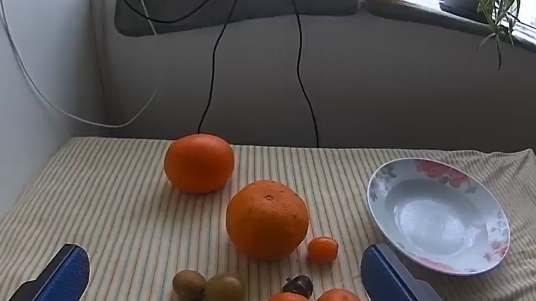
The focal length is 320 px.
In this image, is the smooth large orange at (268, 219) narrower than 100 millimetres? Yes.
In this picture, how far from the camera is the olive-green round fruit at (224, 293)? About 227 millimetres.
